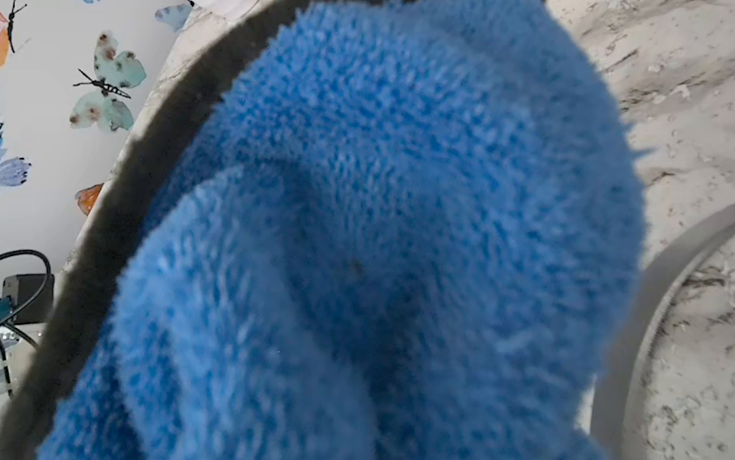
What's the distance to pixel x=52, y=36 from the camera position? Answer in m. Approx. 0.714 m.
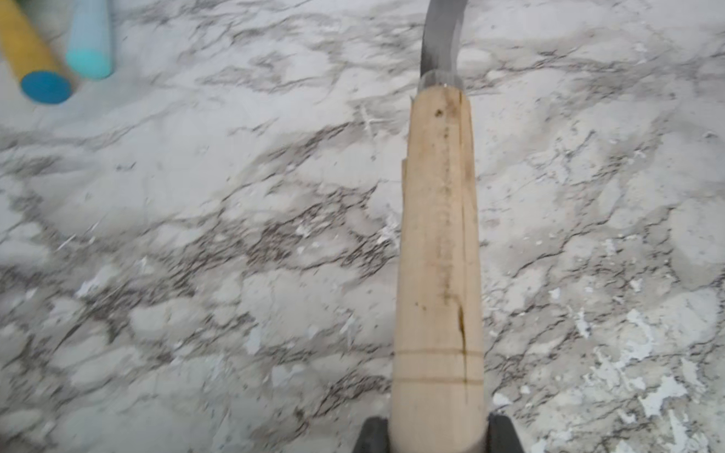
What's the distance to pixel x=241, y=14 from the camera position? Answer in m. Approx. 0.337 m.
